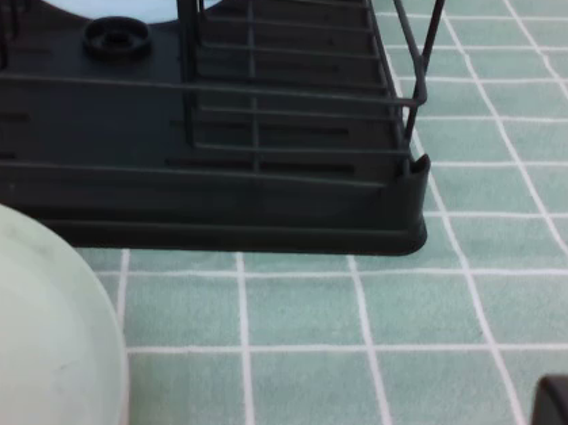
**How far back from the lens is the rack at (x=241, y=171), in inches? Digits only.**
15.1

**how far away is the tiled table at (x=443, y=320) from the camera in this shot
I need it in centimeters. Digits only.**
35.9

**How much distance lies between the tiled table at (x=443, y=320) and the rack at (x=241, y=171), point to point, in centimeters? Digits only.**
11.3

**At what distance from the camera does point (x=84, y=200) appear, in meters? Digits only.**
0.367

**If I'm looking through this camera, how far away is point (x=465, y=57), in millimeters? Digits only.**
519

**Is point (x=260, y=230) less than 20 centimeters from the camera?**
Nope.

